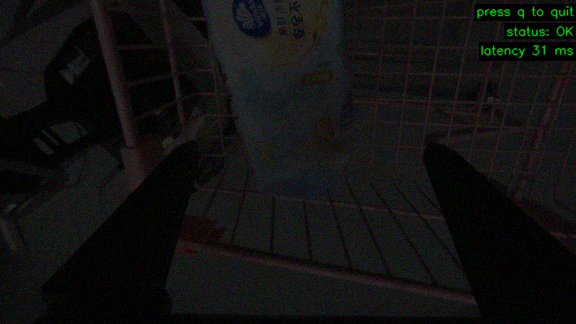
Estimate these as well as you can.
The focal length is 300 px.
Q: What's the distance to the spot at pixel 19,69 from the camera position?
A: 80.2 cm
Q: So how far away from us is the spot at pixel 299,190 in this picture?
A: 21.4 cm
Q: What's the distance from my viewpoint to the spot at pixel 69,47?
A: 78.1 cm
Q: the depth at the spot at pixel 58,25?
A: 75.4 cm
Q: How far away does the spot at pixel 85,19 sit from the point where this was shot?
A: 72.9 cm
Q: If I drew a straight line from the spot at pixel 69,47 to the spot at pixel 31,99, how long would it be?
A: 18.8 cm
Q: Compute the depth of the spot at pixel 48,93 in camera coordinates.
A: 83.2 cm
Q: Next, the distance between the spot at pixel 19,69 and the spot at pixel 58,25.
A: 17.4 cm
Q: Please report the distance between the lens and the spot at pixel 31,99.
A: 82.4 cm
